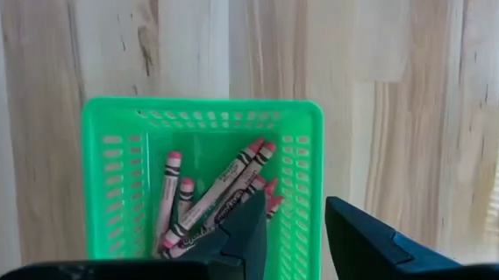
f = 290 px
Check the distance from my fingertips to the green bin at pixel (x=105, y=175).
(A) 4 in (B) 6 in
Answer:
(A)
